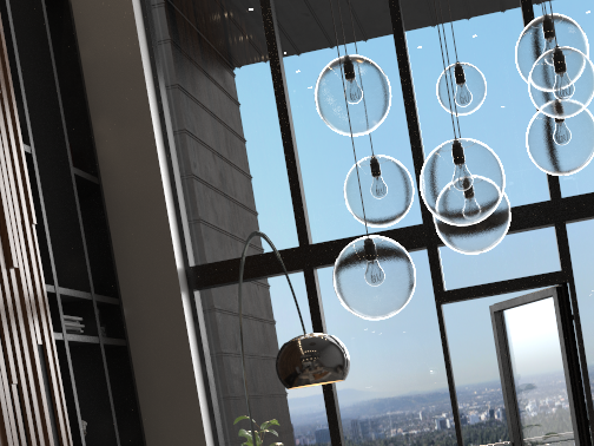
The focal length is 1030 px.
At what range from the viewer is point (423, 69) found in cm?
727

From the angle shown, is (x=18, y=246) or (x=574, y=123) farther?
(x=18, y=246)

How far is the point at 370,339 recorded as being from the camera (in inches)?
279

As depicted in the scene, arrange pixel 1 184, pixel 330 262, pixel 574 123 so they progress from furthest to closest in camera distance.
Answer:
pixel 330 262 → pixel 1 184 → pixel 574 123

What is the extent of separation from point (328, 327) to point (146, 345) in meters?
1.24

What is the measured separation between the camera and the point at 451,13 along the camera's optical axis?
728cm

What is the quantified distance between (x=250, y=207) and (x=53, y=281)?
5.38 ft

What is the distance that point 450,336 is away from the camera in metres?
24.2

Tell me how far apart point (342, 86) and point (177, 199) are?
427 cm

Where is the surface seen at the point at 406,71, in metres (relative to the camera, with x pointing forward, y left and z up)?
(7.19, -0.73, 0.98)

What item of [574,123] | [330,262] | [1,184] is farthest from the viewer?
[330,262]

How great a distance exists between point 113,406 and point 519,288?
2754mm

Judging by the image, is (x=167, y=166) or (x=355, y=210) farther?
(x=167, y=166)

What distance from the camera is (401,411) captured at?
6.96 m

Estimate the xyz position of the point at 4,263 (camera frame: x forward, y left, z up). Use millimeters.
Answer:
(5385, 1455, -217)

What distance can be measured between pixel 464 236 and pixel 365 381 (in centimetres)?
402

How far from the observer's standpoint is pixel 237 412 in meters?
7.21

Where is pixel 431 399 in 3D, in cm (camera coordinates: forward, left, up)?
(692, -91, -118)

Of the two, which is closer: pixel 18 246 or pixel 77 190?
pixel 18 246

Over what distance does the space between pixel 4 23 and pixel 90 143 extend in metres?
1.07

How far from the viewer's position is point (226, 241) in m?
7.40

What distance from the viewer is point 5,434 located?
495 centimetres

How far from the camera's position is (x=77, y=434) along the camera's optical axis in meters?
6.12
